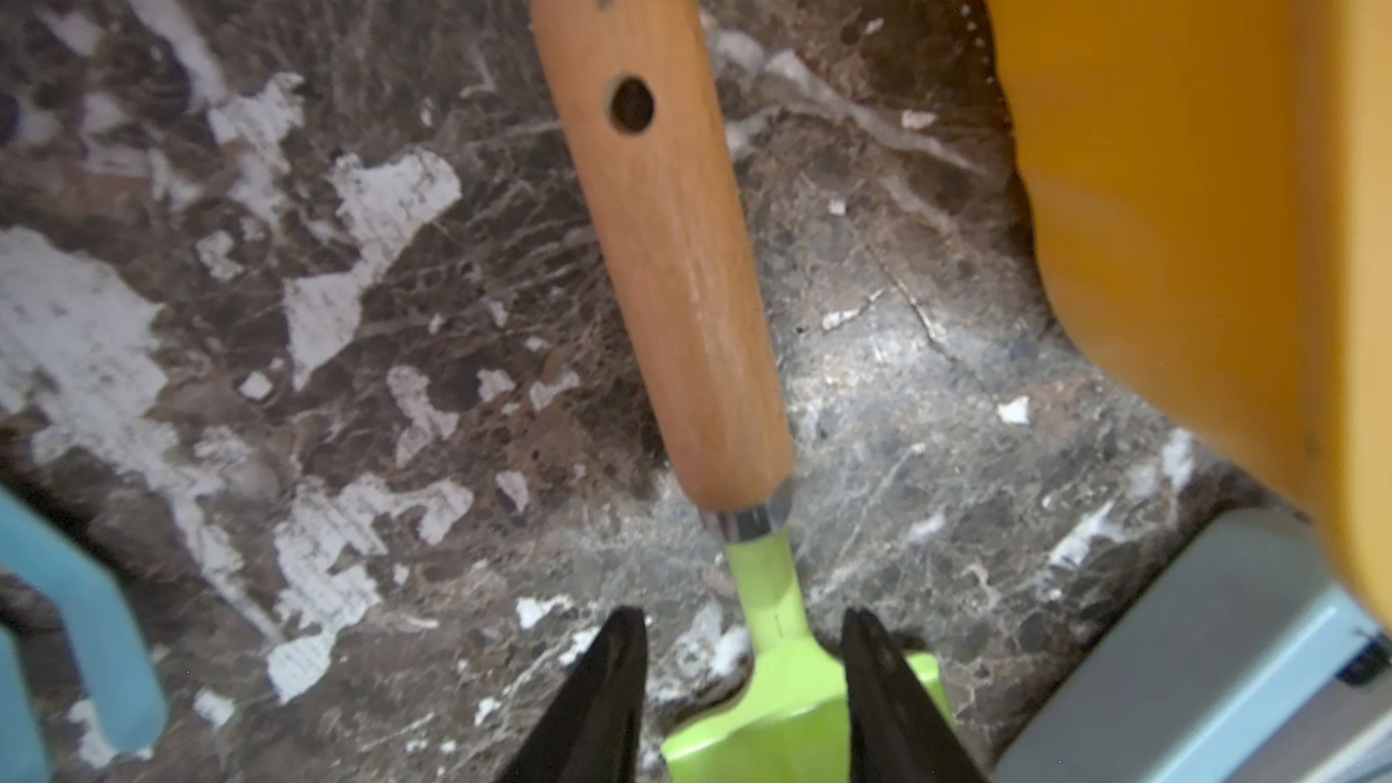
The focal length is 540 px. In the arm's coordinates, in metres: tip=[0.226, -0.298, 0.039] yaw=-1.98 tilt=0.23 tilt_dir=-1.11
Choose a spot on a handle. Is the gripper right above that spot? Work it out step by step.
Handle: pixel (613, 17)
Spot straight below the gripper: (725, 544)
Error right in the picture ≈ -0.016 m
Error up in the picture ≈ 0.092 m
Picture right, in the arm's axes = (cos(yaw), sin(yaw)) = (cos(-1.98), sin(-1.98)) = (-0.398, -0.917)
Picture up, in the arm's axes = (-sin(yaw), cos(yaw)) = (0.917, -0.398)
Move = error right × picture right + error up × picture up = -0.016 × (-0.398, -0.917) + 0.092 × (0.917, -0.398) = (0.091, -0.022) m
New position = tip + move = (0.226, -0.298) + (0.091, -0.022) = (0.317, -0.320) m
Length of the move = √(0.091² + (-0.022)²) = 0.094 m
Lined up (within 0.02 m)? 0.094 ≥ 0.02, so no
